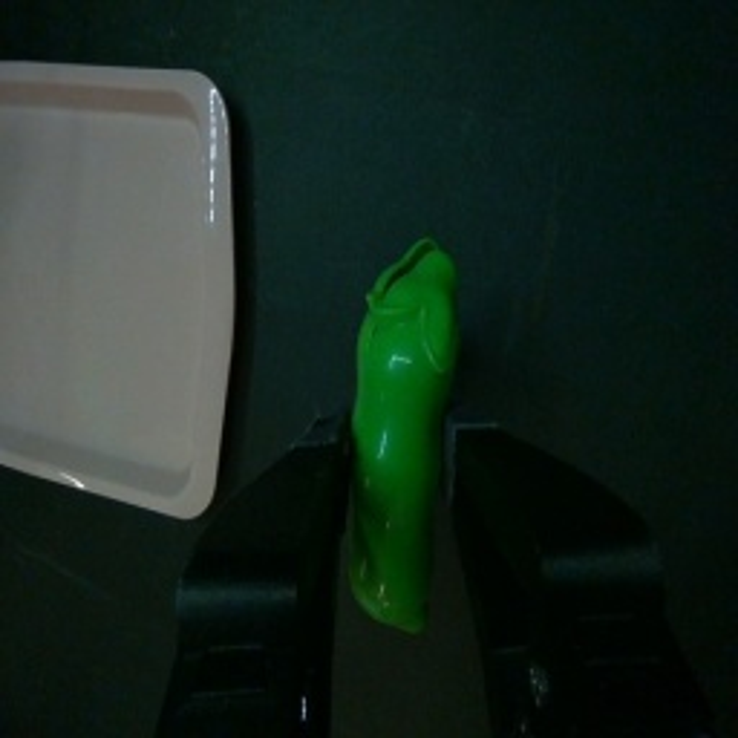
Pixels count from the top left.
The camera sees the green pea at (405, 433) at a depth of 11.8 centimetres.
Depth-wise, of the spot at (105, 618) and the spot at (318, 99), the nearer is the spot at (318, 99).
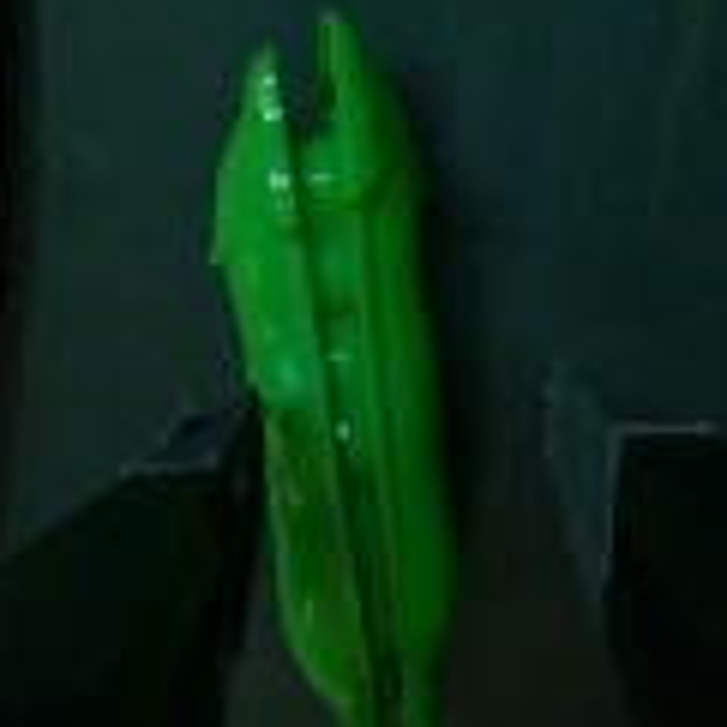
The camera sees the spot at (519, 561) at a depth of 16.4 centimetres.
Depth-wise, of the spot at (81, 321) and the pea at (339, 399), the nearer is the pea at (339, 399).
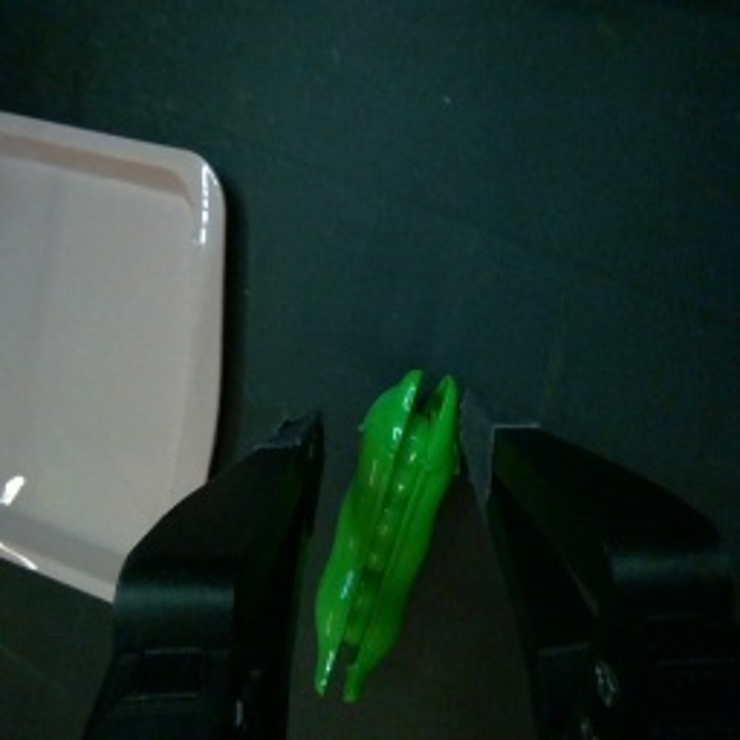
The camera sees the spot at (88, 316) at a depth of 20.1 centimetres.
Depth-wise, of the salmon-pink plate at (88, 319) and the pea at (391, 521), the nearer is the pea.
